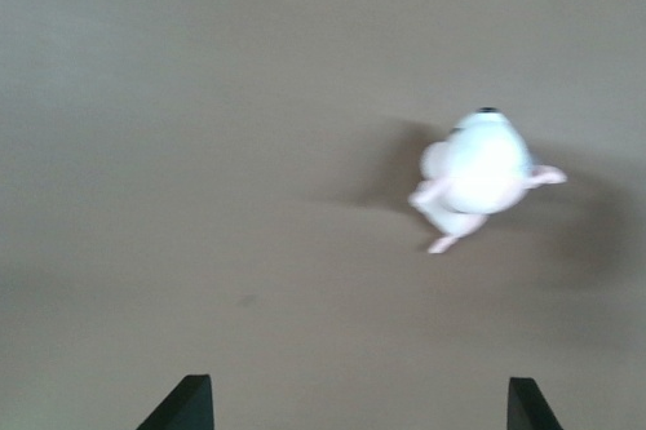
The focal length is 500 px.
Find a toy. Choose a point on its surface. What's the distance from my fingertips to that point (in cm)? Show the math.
Where the fingertips would meet: at (360, 406), depth: about 16.4 cm
Toy: at (478, 172), depth: about 50.5 cm
Ahead = object depth - fingertip depth = 50.5 - 16.4 = 34.1 cm
Right of the fingertips: about 9.8 cm
Down from the fingertips: about -10.8 cm
Total distance = sqrt(ahead^2 + right^2 + down^2) = sqrt(34.1^2 + 9.8^2 + (-10.8)^2) = 37.1 cm
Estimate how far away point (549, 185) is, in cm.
69.6
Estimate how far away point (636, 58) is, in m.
0.700
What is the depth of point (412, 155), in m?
0.655
